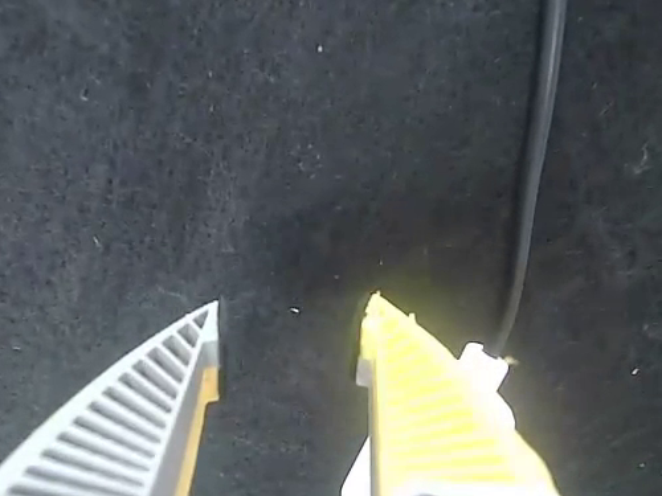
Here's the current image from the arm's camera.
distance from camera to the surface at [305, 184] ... 133 millimetres
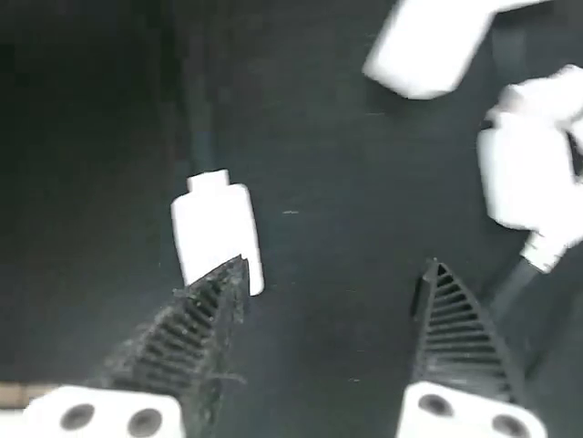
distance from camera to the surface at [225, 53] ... 187 millimetres
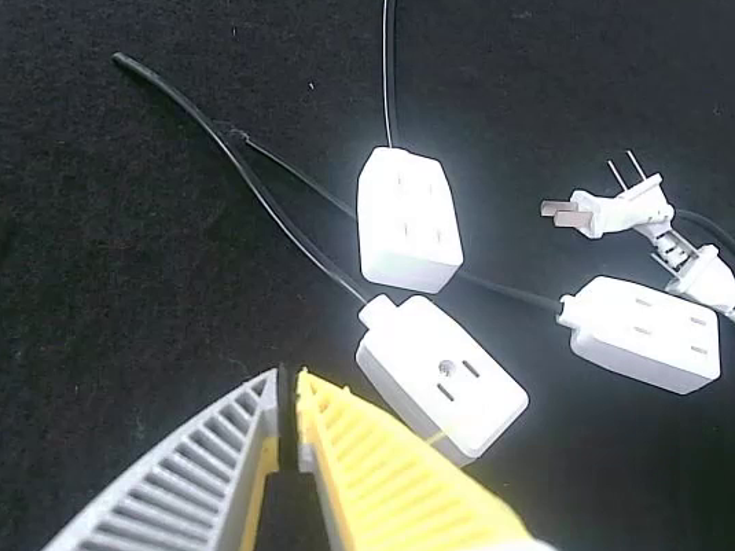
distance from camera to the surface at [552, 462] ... 203 millimetres
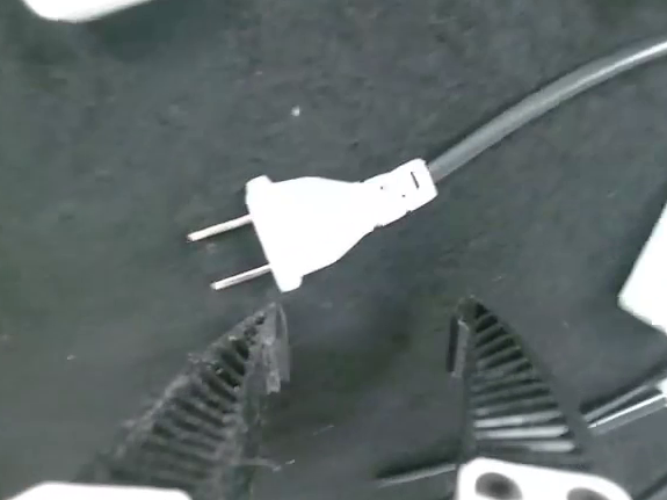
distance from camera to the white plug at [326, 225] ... 123 millimetres
